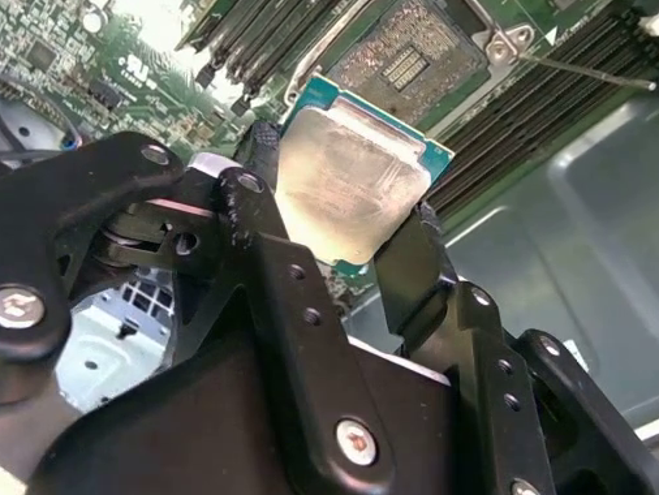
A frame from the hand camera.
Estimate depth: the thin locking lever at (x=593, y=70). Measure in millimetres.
240 mm
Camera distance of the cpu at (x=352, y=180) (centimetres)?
14.1 cm
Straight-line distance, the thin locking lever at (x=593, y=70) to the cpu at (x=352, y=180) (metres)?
0.165 m
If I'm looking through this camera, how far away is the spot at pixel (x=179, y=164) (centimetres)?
10.4 cm
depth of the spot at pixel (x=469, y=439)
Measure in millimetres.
80 mm
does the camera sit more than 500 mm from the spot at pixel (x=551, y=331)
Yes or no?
no
